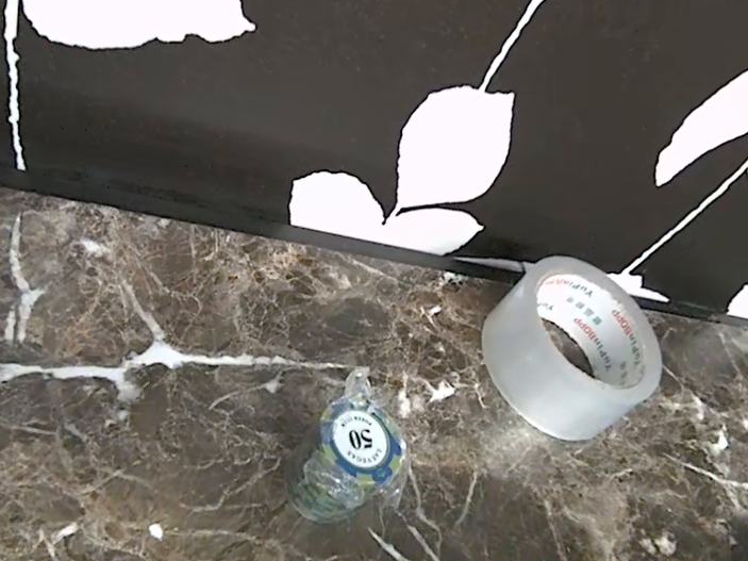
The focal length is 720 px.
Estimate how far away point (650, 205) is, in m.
0.499
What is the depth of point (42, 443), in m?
0.313
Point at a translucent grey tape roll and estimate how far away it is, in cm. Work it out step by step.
Location: (572, 401)
Endpoints: (514, 290), (627, 413)
Size in the image = sqrt((627 - 514)^2 + (413 - 290)^2) = 167 px
Physical size ≈ 9.2 cm
Distance from the camera = focal length * physical size / size in the image = 720 * 9.2 / 167 = 39.7 cm
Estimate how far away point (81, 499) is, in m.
0.308
